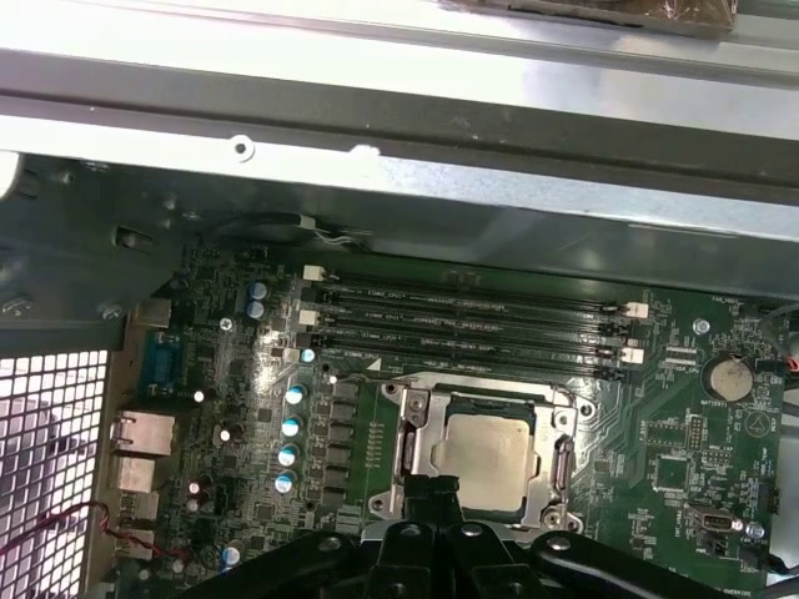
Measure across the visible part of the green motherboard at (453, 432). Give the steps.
Real size ~ 28.3 cm
Opposite edges: (176, 420), (776, 447)
Size in pixels = sqrt((776 - 176)**2 + (447 - 420)**2) = 601 px
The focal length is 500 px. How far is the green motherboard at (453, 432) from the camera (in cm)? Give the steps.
Distance from the camera = focal length * real size / size in pixels = 500 * 28.3 / 601 = 23.5 cm
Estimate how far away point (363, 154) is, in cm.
9.1
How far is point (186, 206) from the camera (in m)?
0.177
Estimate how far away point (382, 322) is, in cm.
23.7
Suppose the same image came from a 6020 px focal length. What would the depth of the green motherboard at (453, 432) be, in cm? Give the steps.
Distance from the camera = focal length * real size / size in pixels = 6020 * 28.3 / 601 = 283.5 cm
